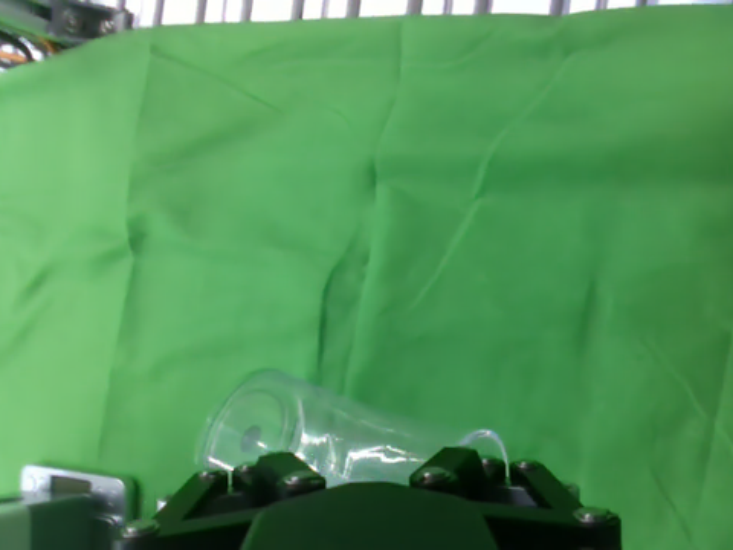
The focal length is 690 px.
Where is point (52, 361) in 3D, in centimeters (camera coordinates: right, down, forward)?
(-22.2, 6.1, 49.5)

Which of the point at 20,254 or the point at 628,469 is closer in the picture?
the point at 628,469

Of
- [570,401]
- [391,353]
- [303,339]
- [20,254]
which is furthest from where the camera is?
[20,254]

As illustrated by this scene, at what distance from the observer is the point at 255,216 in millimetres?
409

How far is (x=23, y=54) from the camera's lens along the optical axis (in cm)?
53.8

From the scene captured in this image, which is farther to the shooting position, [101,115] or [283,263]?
[101,115]

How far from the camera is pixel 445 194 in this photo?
34.7cm

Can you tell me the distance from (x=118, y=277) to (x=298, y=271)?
0.485ft

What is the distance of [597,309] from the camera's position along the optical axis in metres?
0.306

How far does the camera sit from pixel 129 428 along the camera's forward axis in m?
0.453

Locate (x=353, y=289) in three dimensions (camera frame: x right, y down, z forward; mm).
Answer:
(-7, 8, 372)

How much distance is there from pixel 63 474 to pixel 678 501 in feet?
1.252

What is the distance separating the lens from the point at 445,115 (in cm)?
34.9

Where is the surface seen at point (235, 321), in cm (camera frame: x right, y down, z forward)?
(-7.8, 2.8, 41.3)

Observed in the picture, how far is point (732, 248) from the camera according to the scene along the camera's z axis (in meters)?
0.279

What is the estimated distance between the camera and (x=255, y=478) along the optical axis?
0.145 metres

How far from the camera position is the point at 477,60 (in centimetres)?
34.2

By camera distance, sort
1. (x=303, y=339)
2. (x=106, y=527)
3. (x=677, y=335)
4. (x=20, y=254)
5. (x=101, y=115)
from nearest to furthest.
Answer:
1. (x=677, y=335)
2. (x=303, y=339)
3. (x=106, y=527)
4. (x=101, y=115)
5. (x=20, y=254)

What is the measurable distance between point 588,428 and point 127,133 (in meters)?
0.345

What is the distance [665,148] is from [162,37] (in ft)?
1.055

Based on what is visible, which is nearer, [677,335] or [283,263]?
[677,335]

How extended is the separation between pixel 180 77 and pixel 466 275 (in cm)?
23.5

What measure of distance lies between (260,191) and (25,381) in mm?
246
